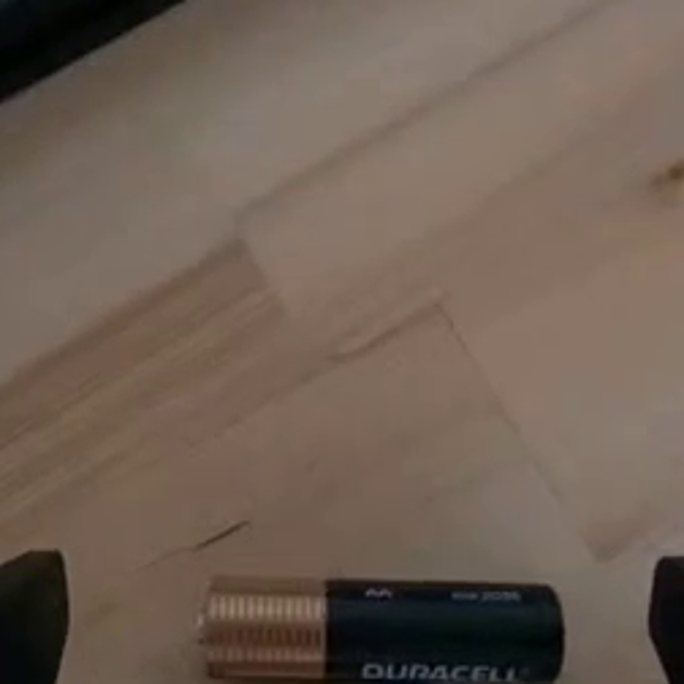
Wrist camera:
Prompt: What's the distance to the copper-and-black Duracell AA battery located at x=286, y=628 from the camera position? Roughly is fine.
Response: The range from the camera to the copper-and-black Duracell AA battery located at x=286, y=628 is 0.12 meters.

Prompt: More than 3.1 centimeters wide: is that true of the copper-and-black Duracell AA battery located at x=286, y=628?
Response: No.

